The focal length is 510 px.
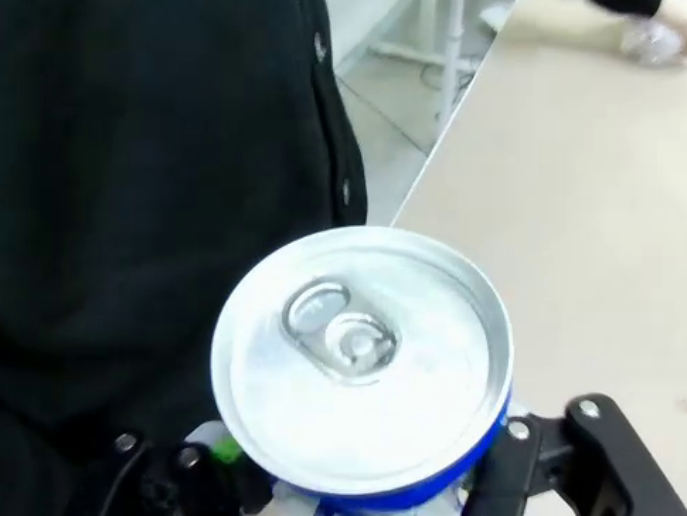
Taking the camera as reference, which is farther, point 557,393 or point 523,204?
point 523,204

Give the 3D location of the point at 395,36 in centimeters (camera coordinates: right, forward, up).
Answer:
(23.4, 211.1, 97.4)

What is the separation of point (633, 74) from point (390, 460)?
446 mm

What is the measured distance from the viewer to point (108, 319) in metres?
0.187

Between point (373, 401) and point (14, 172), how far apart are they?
0.427ft

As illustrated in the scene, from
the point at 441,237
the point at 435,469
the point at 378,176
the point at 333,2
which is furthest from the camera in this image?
the point at 333,2

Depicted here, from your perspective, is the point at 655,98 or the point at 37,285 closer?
the point at 37,285

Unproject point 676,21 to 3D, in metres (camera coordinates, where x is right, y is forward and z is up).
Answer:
(0.313, 0.372, 0.217)

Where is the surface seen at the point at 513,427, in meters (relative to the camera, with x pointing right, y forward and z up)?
(0.038, 0.107, -0.038)

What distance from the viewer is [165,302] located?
207 millimetres

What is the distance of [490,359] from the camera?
0.104m

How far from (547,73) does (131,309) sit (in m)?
0.376

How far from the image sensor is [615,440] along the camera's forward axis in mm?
95

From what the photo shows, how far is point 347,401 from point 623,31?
0.505 metres

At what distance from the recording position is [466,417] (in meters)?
0.097

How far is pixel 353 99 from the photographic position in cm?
181.4

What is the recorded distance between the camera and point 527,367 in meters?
0.241

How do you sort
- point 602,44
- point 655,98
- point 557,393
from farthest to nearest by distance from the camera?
point 602,44 > point 655,98 > point 557,393

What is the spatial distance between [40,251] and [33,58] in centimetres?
6.6

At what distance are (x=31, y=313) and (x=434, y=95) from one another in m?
1.817

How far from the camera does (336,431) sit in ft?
0.328

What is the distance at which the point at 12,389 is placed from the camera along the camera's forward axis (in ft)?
0.550

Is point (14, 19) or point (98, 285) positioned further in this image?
point (98, 285)
